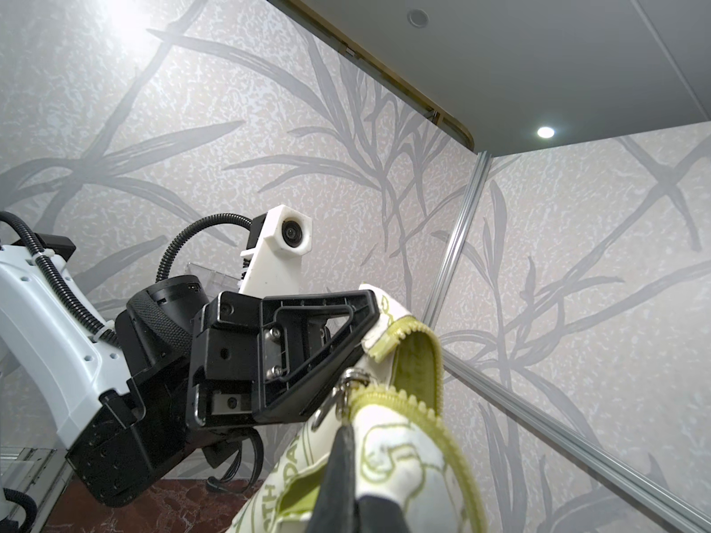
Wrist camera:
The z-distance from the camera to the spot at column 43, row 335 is 24 cm.
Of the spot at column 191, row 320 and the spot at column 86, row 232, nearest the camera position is the spot at column 191, row 320.
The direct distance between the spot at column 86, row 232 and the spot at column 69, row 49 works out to 29 cm.
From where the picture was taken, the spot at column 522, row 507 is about 58 cm away.
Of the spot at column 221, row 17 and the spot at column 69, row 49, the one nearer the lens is the spot at column 69, row 49.
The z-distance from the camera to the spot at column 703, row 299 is 46 cm.
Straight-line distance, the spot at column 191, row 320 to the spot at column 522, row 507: 69 cm.
